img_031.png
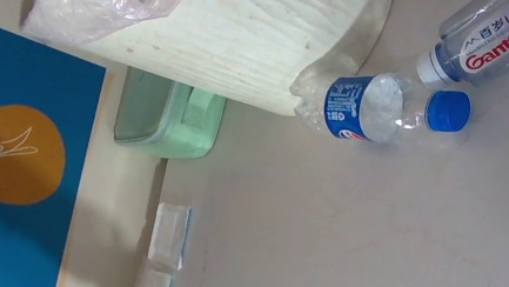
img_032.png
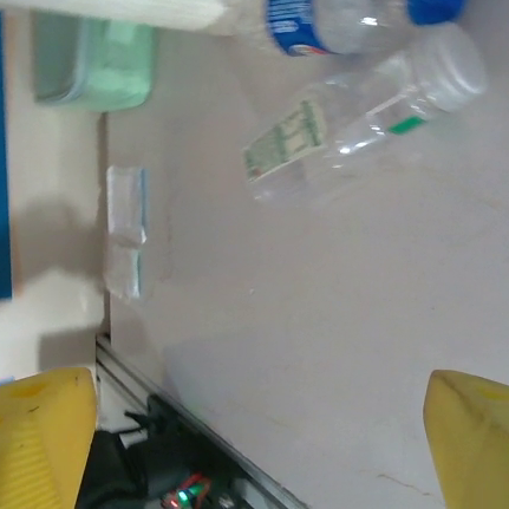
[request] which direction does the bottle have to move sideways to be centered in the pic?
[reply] Left.
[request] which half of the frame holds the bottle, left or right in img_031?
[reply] Right.
